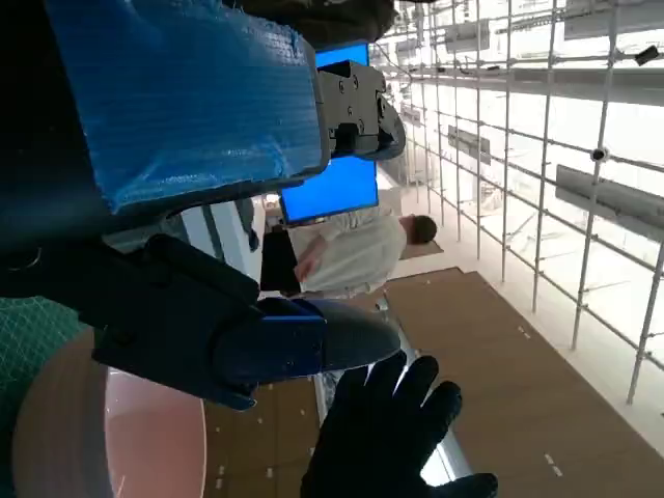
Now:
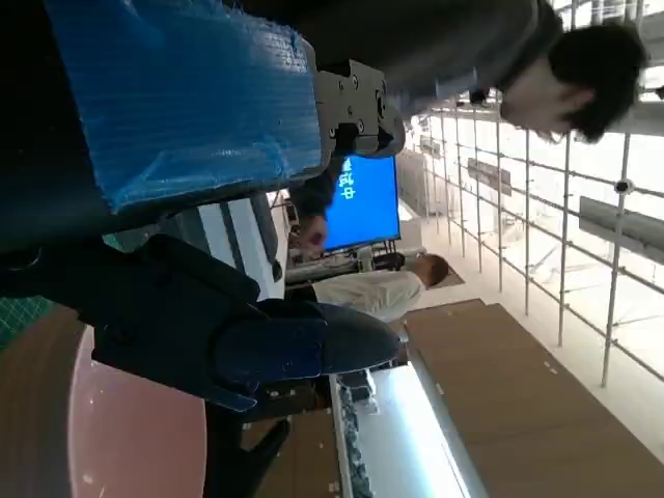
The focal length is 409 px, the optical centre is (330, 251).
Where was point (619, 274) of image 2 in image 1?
[592, 241]
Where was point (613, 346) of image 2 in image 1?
[584, 310]
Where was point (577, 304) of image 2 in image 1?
[550, 271]
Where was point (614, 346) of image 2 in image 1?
[585, 310]
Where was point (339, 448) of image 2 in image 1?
[320, 413]
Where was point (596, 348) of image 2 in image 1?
[567, 313]
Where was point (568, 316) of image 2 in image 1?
[542, 283]
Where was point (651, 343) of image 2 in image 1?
[618, 308]
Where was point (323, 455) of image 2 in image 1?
[304, 421]
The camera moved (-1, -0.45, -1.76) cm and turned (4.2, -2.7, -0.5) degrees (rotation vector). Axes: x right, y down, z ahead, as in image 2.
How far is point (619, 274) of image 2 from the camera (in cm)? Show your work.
Same point in image 1: (592, 241)
Lens distortion: small
Without the rotation = (592, 241) rotated by (-4.2, 2.7, 0.5) degrees = (620, 274)
Parallax in x = 620 - 619 = 1 px, too small to triangulate
Estimated depth ≈ 263.8 cm
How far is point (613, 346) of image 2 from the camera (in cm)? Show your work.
Same point in image 1: (584, 310)
Lens distortion: small
Without the rotation = (584, 310) rotated by (-4.2, 2.7, 0.5) degrees = (615, 346)
Parallax in x = 615 - 613 = 2 px, too small to triangulate
Estimated depth ≈ 276.6 cm
